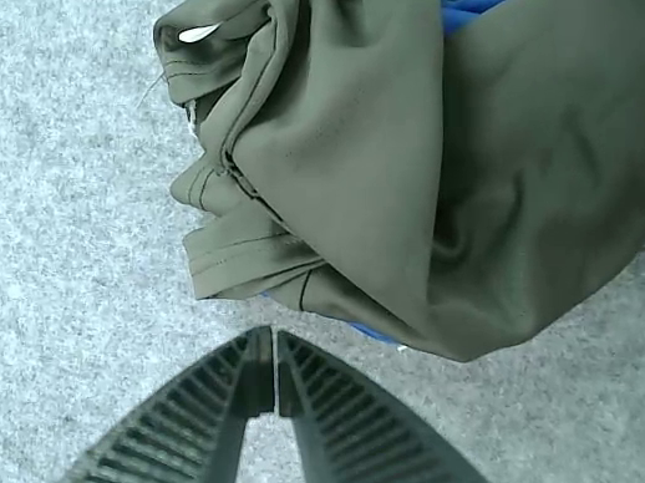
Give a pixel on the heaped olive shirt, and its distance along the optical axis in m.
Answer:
(431, 159), 0.176 m

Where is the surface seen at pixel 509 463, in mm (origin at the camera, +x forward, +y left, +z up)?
(260, -86, -102)

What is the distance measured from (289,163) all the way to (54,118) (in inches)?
7.55

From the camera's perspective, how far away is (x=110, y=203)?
0.996 feet

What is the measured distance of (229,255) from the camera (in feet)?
0.78

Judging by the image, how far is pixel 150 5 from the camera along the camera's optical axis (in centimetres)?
29.5

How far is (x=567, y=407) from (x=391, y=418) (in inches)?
7.36

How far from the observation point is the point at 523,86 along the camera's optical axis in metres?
0.20

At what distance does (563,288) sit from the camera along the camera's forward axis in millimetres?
198

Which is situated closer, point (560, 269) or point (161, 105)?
point (560, 269)

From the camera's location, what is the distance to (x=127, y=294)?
0.30 meters

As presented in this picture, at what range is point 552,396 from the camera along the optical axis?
0.26m

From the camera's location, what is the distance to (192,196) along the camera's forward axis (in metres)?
0.26

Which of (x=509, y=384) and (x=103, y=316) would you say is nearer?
(x=509, y=384)

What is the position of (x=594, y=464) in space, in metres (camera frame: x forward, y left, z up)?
(0.251, -0.119, -0.098)

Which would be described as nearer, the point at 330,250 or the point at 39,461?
the point at 330,250

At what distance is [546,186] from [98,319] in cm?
23.7

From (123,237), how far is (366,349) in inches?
5.65
